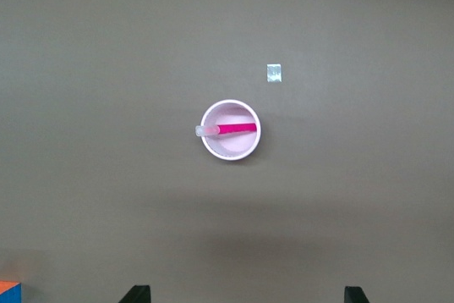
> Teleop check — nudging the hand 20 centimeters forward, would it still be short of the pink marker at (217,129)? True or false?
True
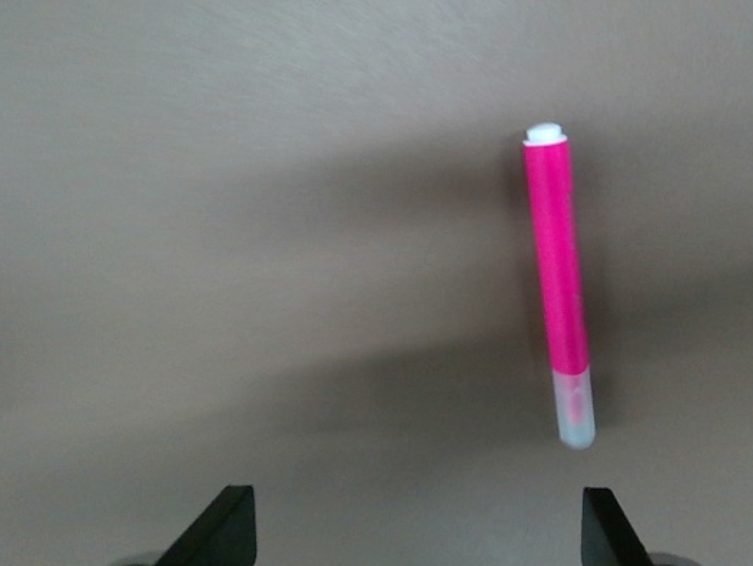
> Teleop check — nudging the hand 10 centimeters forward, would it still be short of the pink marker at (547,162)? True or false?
False
